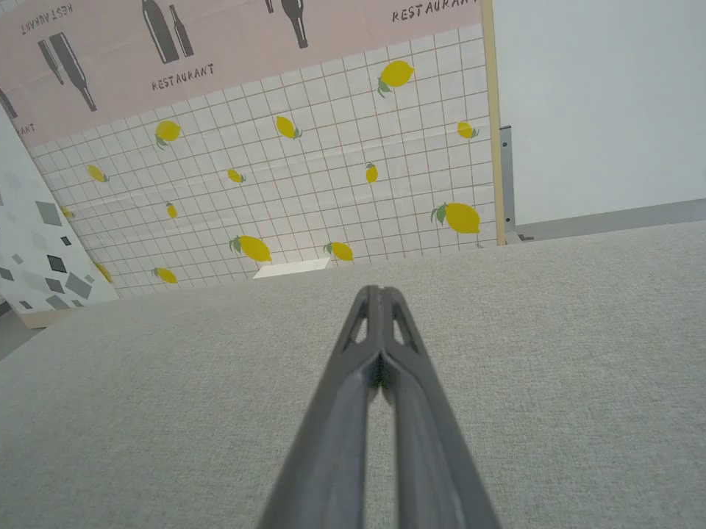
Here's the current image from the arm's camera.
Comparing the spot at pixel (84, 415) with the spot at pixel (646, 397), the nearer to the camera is the spot at pixel (646, 397).
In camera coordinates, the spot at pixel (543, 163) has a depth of 37 inches.
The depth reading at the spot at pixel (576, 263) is 13 inches.
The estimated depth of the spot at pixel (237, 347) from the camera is 13 inches.
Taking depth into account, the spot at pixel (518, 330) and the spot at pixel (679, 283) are 6 inches apart.
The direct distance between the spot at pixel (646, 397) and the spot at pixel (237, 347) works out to 12 inches.
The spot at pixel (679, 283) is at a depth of 11 inches.
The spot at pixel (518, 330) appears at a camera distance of 11 inches.
